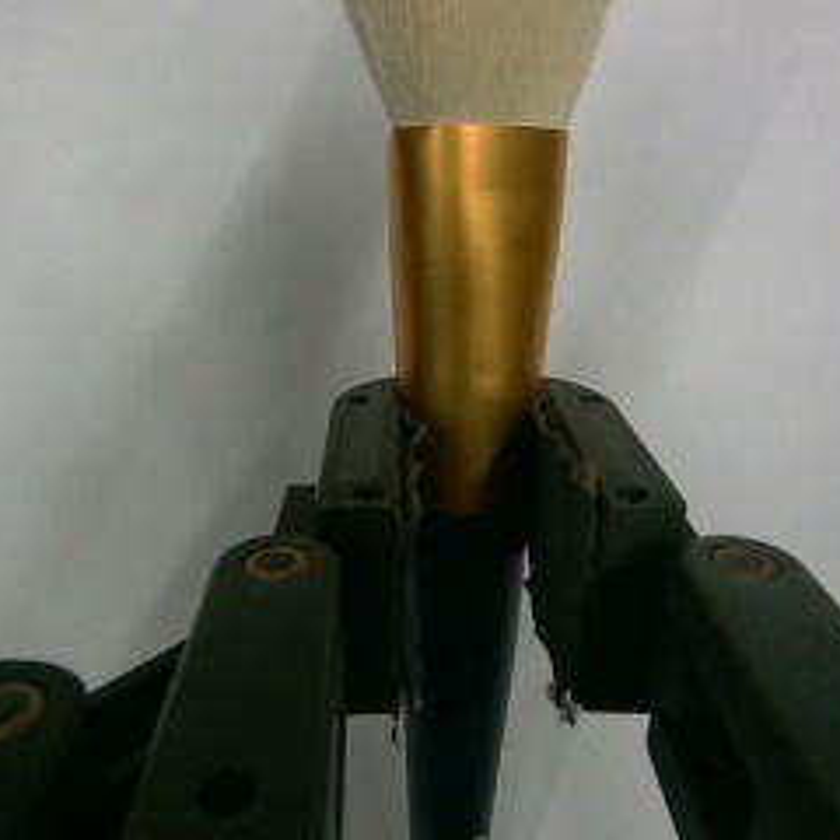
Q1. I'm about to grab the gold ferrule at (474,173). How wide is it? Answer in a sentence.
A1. The span of the gold ferrule at (474,173) from edge to edge is 1.7 centimeters.

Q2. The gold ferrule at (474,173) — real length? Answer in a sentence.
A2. In the real world, the longest dimension of the gold ferrule at (474,173) is about 4.2 centimeters.

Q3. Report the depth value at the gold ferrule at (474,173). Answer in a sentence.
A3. From the lens, the gold ferrule at (474,173) is about 7.5 centimeters away.

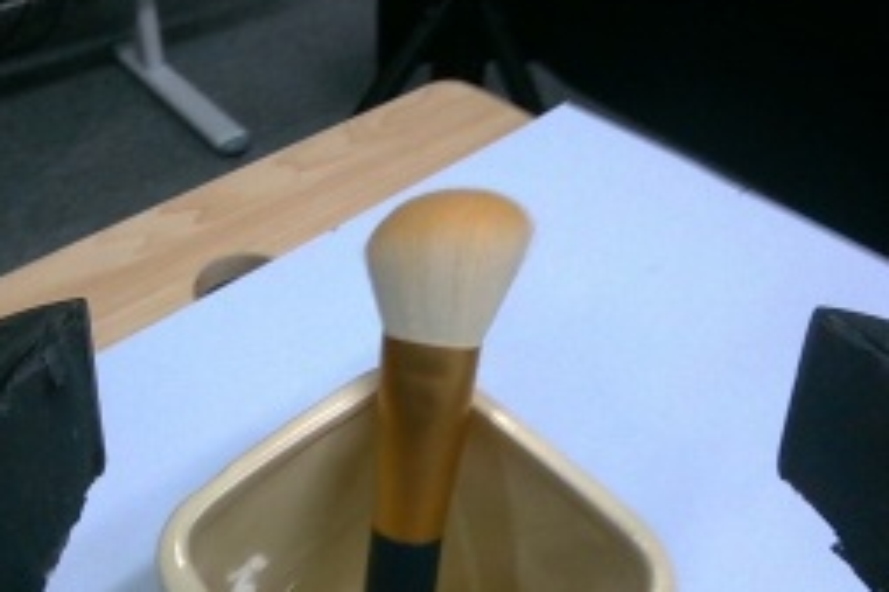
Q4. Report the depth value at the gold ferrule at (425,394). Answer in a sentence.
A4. From the lens, the gold ferrule at (425,394) is about 16.3 centimeters away.

